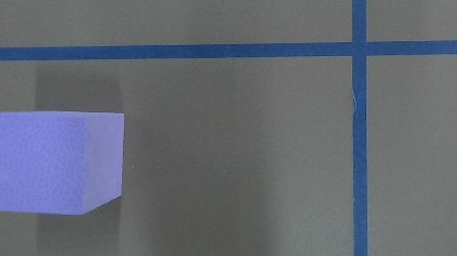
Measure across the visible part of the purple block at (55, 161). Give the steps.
True size ≈ 6.3 cm
Endpoints: (54, 213), (57, 111)
Size in the image = √((57 - 54)² + (213 - 111)²) = 102 px
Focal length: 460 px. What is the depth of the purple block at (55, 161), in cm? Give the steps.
Distance = focal length · true size / size in the image = 460 · 6.3 / 102 = 28.4 cm
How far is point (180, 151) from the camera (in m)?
0.34
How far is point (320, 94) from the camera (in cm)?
33.6
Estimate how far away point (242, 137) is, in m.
0.34
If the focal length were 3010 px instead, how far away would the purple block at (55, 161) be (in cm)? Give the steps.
Distance = focal length · true size / size in the image = 3010 · 6.3 / 102 = 185.9 cm
